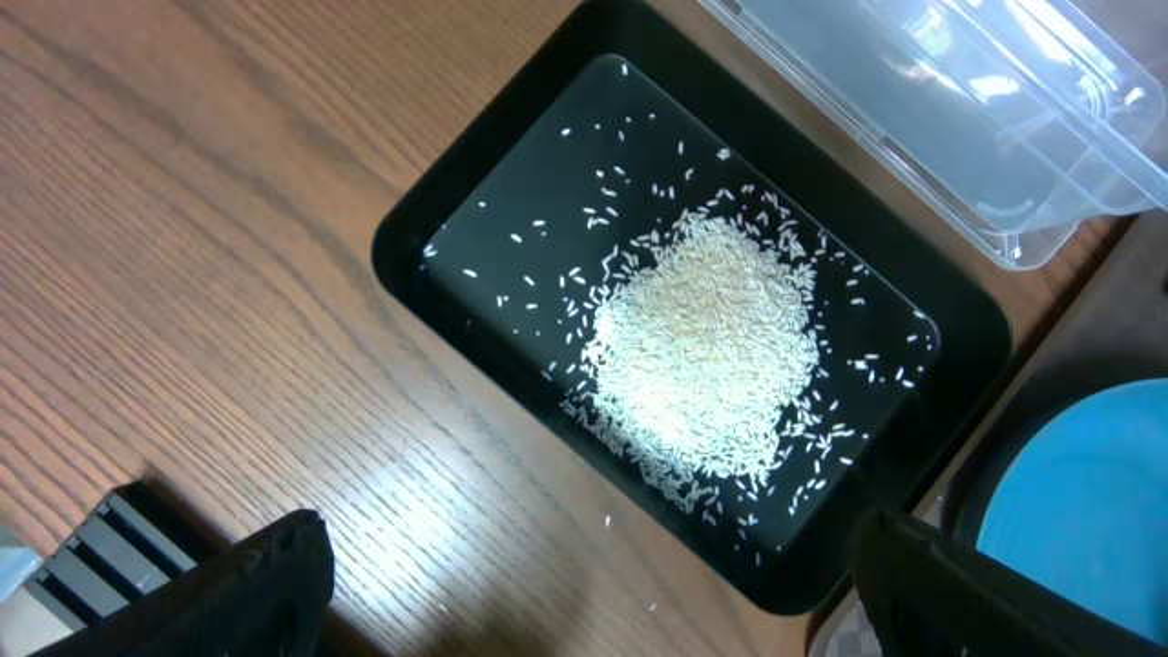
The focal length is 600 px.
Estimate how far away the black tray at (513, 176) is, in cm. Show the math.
Actual size ~ 28.6 cm
Opposite edges: (481, 115), (920, 492)
Apparent size = sqrt((920 - 481)**2 + (492 - 115)**2) = 579 px
Distance from the camera = focal length * actual size / apparent size = 600 * 28.6 / 579 = 29.6 cm
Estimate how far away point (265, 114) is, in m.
0.312
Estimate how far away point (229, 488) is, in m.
0.300
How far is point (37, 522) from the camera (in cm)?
29.5
